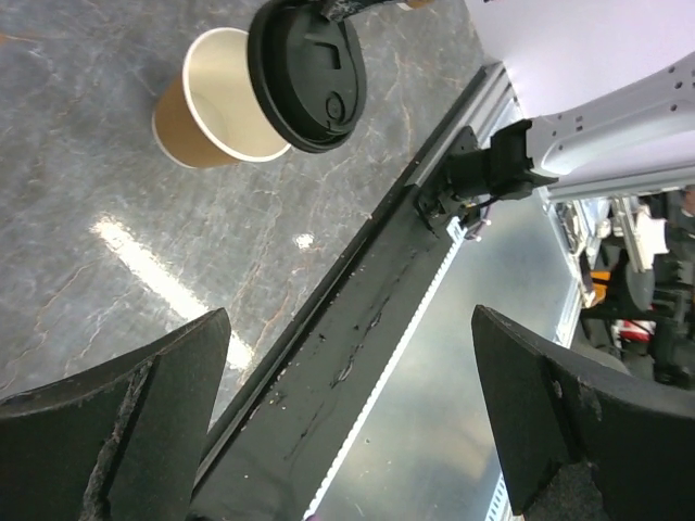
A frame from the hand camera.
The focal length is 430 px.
Relative to my fingers, the cup located at (191,135) is on my left.
With the gripper as reference, the black lid sits to the left.
For the fingertips to be even with the black lid, the arm must advance 0.15 meters.
